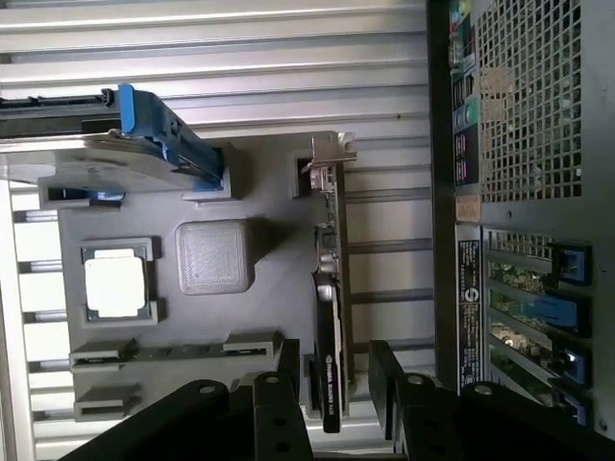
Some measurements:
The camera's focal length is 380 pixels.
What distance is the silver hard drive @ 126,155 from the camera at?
About 15.2 cm.

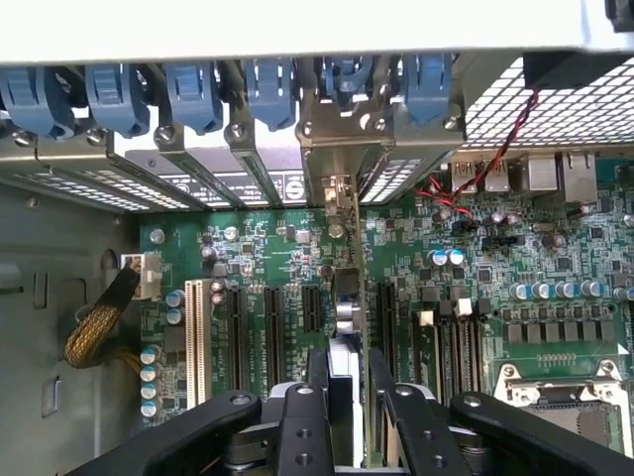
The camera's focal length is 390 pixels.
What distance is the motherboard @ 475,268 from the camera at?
About 21.8 cm.

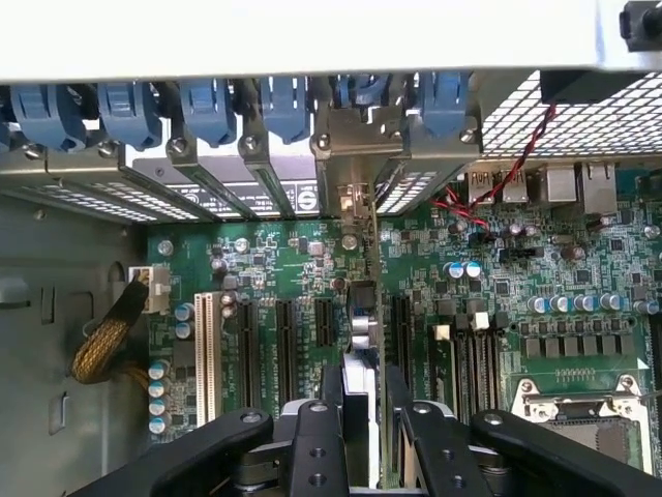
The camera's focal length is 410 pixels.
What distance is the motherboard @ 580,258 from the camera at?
About 22.4 cm.

